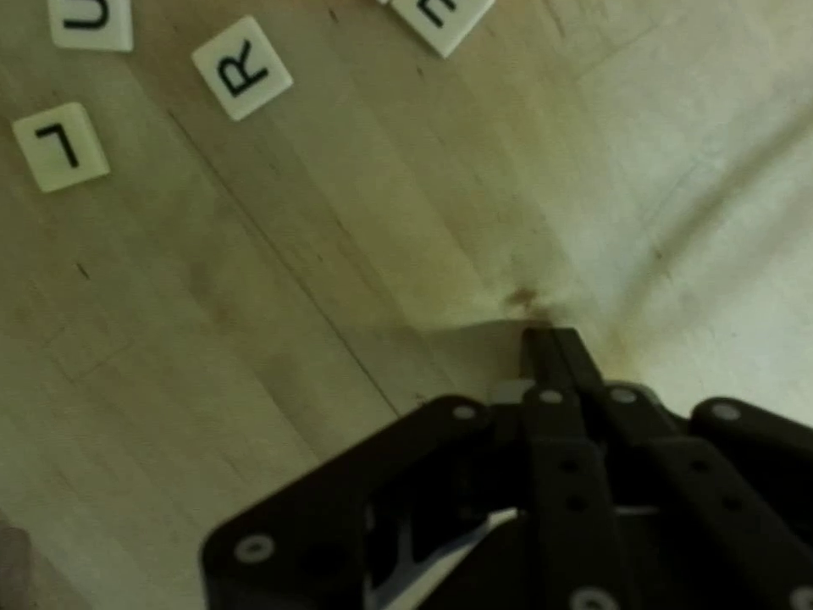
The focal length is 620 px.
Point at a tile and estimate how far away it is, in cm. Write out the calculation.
Location: (247, 77)
Edge pixels: (212, 89), (273, 47)
Size in the image = √((273 − 212)² + (89 − 47)²) = 74 px
Actual size ≈ 1.9 cm
Distance = focal length × actual size ÷ size in the image = 620 × 1.9 ÷ 74 = 15.9 cm
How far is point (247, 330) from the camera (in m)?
0.18
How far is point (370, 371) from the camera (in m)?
0.18
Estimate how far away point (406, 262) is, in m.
0.17
